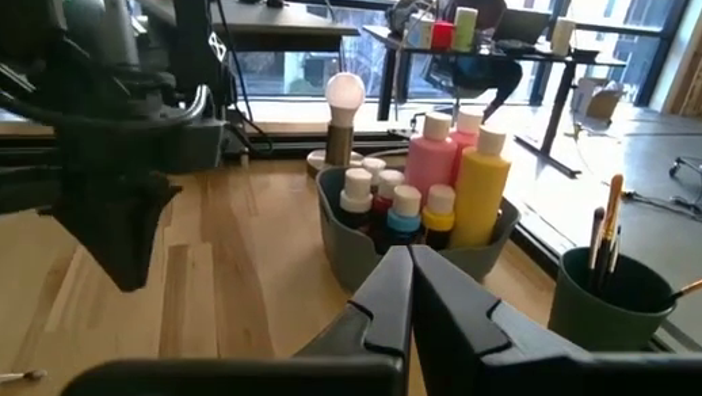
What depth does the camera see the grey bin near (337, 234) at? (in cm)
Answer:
roughly 41.5 centimeters
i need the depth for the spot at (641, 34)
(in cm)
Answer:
roughly 425.9 centimeters
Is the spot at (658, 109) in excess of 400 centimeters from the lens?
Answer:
yes
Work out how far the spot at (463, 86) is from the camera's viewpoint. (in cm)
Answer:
roughly 300.5 centimeters
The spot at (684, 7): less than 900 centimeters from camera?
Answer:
yes
